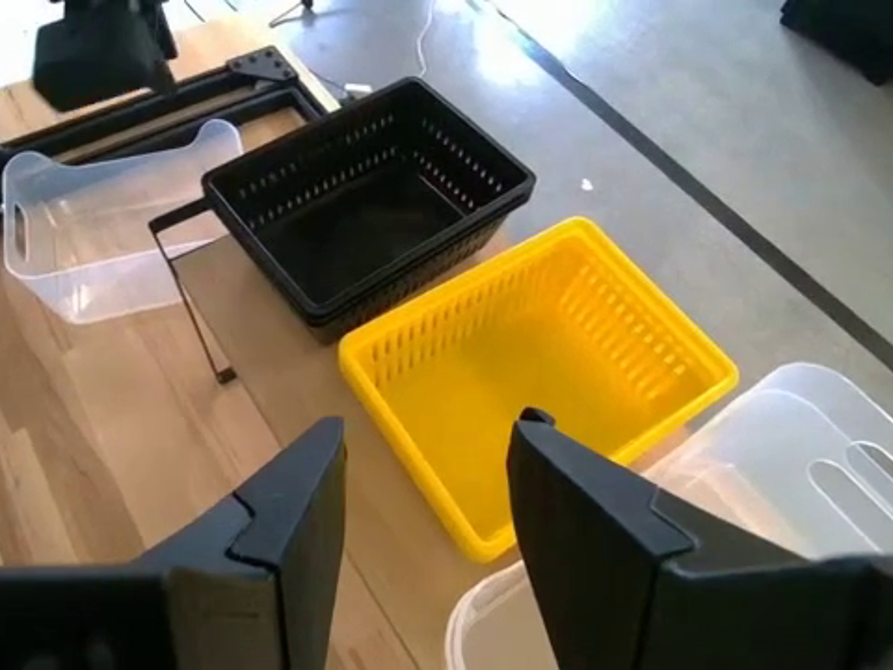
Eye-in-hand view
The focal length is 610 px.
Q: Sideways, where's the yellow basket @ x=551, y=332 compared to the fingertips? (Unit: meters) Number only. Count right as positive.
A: 0.093
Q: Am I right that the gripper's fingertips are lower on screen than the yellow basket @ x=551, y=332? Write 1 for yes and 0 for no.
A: 1
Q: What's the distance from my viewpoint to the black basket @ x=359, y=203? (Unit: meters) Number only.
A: 0.429
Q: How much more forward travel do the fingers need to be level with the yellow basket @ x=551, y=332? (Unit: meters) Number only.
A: 0.235
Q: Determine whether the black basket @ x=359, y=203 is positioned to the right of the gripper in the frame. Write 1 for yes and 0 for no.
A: 0
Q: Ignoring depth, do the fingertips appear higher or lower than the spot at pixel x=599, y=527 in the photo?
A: higher
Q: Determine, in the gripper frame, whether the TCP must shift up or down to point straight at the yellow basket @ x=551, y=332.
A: down
